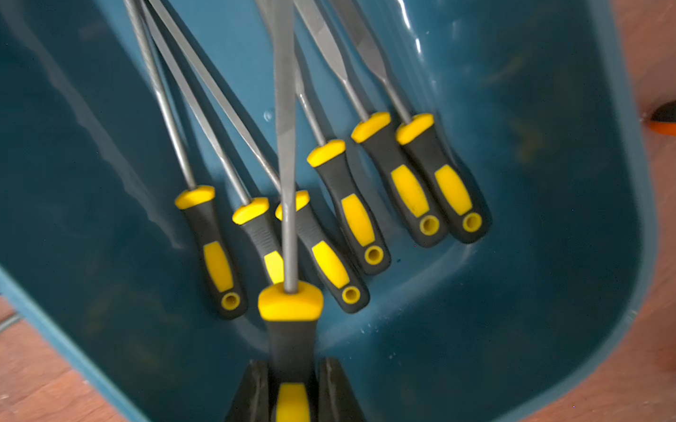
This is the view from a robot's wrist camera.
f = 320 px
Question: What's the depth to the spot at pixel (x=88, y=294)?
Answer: 9.2 centimetres

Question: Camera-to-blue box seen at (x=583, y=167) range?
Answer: 10.8 centimetres

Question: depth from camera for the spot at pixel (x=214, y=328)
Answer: 14.0 centimetres

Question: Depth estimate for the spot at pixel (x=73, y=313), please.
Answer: 8.5 centimetres

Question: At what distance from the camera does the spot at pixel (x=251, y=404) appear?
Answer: 6.9 centimetres

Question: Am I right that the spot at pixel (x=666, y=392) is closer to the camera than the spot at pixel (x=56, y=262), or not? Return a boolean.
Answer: false

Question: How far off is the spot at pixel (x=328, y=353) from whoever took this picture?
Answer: 16.6 centimetres

